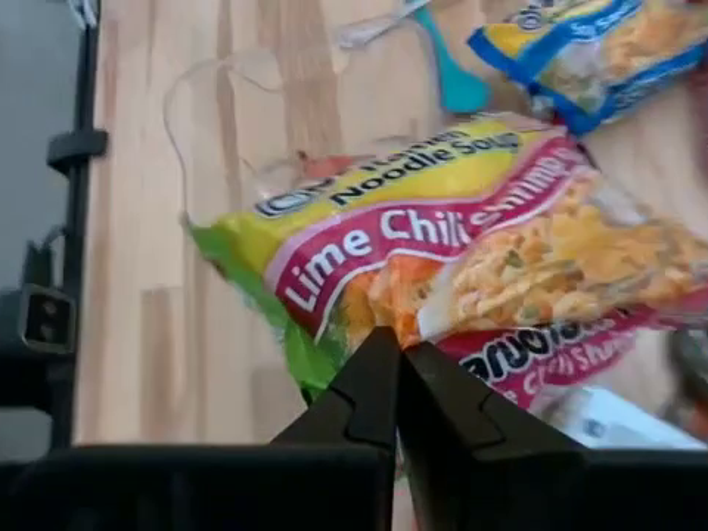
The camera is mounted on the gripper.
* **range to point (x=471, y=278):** 117 millimeters
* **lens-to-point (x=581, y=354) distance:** 132 millimeters
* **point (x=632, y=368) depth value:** 298 millimeters
